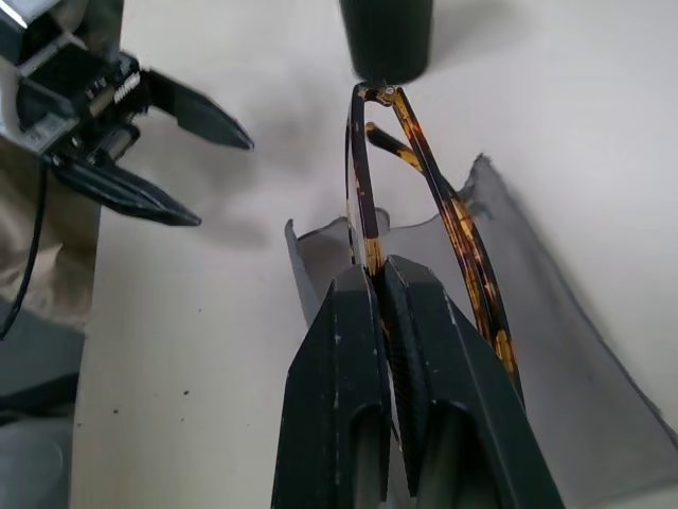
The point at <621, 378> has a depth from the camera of 177 mm.
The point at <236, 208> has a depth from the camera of 269 mm.
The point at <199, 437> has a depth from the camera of 199 mm.
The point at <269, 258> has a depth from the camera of 244 mm.
